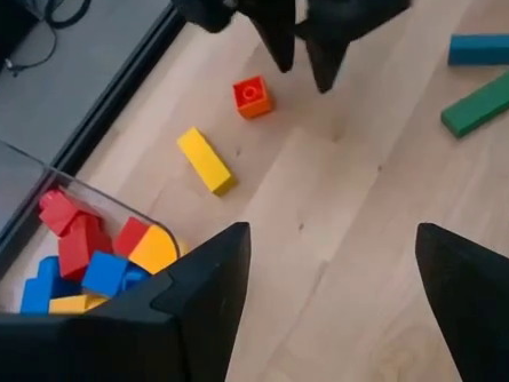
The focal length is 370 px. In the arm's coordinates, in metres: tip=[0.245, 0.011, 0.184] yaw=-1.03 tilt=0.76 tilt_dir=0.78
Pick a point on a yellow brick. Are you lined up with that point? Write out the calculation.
Yellow brick: at (205, 160)
Going straight down, the gripper lands at: (369, 296)
Error right in the picture ≈ -0.145 m
Error up in the picture ≈ 0.128 m
Picture right, in the arm's axes = (cos(yaw), sin(yaw)) = (cos(-1.03), sin(-1.03)) = (0.515, -0.857)
Picture up, in the arm's axes = (-sin(yaw), cos(yaw)) = (0.857, 0.515)
Move = error right × picture right + error up × picture up = -0.145 × (0.515, -0.857) + 0.128 × (0.857, 0.515) = (0.035, 0.190) m
New position = tip + move = (0.245, 0.011) + (0.035, 0.190) = (0.280, 0.201) m
Length of the move = √(0.035² + 0.190²) = 0.193 m
Lined up (within 0.02 m)? 0.193 ≥ 0.02, so no
